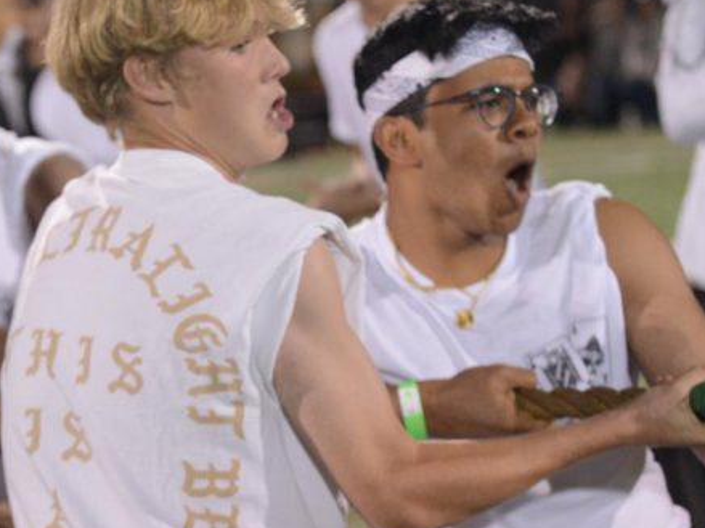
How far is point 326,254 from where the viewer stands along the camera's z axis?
2.46 m

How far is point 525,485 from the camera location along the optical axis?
8.53ft

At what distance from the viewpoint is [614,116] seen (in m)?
21.2

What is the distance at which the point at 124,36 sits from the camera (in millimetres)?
2582

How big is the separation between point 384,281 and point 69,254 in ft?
3.13

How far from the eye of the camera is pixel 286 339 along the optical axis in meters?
2.41

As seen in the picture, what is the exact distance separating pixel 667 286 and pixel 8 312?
183cm

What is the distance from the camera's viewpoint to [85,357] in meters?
2.51

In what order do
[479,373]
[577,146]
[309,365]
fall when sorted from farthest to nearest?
1. [577,146]
2. [479,373]
3. [309,365]

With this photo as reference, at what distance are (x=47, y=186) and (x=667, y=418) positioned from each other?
2193 mm

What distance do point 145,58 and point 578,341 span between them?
1102mm

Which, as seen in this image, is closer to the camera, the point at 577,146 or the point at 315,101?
the point at 577,146

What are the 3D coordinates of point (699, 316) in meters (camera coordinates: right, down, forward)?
(0.64, 0.10, 3.24)

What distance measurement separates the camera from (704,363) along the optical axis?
316 centimetres

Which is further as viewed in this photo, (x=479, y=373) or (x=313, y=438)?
(x=479, y=373)

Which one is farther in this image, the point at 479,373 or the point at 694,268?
the point at 694,268

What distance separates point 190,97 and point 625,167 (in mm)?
13736

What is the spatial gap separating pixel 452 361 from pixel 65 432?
99 centimetres

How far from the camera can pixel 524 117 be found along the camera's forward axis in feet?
11.0

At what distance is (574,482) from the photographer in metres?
3.26

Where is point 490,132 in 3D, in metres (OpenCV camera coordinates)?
(0.26, -0.25, 3.36)

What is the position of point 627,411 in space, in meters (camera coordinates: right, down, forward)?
(0.41, 0.22, 2.66)

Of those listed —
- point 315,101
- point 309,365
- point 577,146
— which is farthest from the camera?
point 315,101
